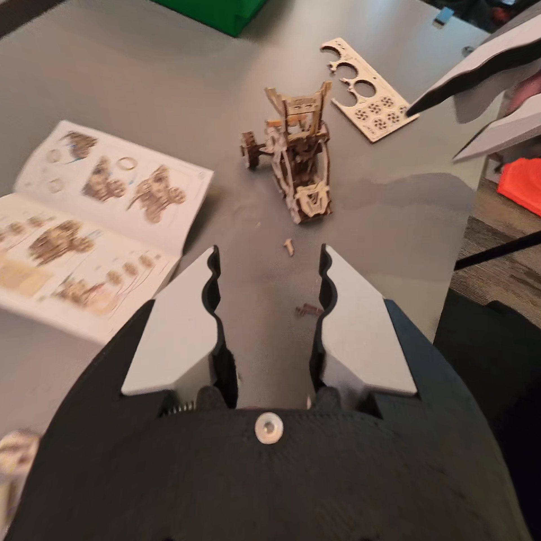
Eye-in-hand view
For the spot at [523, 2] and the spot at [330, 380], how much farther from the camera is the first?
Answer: by 1461 mm
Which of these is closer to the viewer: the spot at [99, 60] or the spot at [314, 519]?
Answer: The spot at [314, 519], I think.
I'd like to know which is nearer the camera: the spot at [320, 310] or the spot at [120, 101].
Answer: Closer: the spot at [320, 310]
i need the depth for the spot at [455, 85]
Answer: That's 188 mm.
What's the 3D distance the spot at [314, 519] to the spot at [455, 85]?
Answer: I'd say 286 mm.
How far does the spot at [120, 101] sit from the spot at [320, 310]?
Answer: Roughly 315 mm in a straight line.
